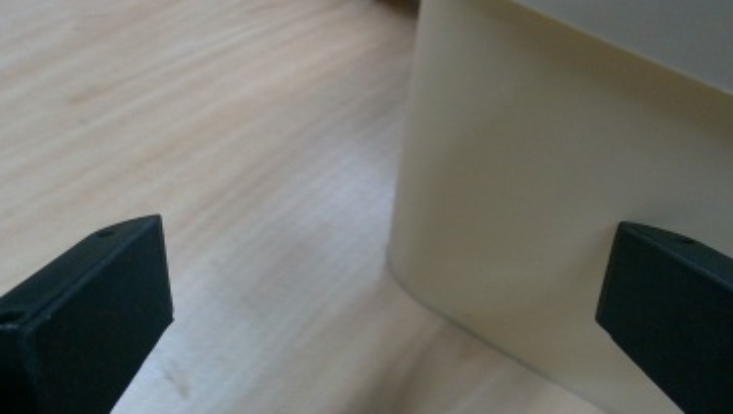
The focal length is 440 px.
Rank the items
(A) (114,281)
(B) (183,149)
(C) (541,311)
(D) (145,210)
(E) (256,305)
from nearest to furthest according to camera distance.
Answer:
(A) (114,281) → (C) (541,311) → (E) (256,305) → (D) (145,210) → (B) (183,149)

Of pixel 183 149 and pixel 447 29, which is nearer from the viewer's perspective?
pixel 447 29

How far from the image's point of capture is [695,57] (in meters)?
0.076

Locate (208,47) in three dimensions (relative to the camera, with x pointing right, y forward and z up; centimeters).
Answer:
(-9.3, 25.5, 9.3)

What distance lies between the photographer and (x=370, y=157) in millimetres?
218

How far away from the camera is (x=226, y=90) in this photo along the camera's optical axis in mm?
237

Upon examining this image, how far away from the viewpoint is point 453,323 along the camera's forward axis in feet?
0.573

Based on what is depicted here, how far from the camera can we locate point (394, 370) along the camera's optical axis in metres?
0.163

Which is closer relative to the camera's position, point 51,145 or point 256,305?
point 256,305

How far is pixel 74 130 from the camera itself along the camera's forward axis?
21.5 centimetres

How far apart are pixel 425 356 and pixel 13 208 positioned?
7.53 inches

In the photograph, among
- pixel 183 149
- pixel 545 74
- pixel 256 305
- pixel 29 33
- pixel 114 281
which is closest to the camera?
pixel 114 281

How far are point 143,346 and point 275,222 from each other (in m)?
0.122

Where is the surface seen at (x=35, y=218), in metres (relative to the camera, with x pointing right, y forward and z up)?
(-0.147, 0.187, -0.005)

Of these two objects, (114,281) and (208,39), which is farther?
(208,39)

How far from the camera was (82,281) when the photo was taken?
0.059 metres

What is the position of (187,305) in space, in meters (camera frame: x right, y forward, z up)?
(-0.071, 0.171, -0.039)

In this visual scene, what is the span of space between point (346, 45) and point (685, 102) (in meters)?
0.209

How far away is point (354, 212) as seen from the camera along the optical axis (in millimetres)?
200

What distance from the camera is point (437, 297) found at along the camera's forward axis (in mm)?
170

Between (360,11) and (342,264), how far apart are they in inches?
6.96

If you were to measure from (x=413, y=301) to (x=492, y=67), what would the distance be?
4.18 inches

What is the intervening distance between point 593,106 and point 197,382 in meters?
0.151
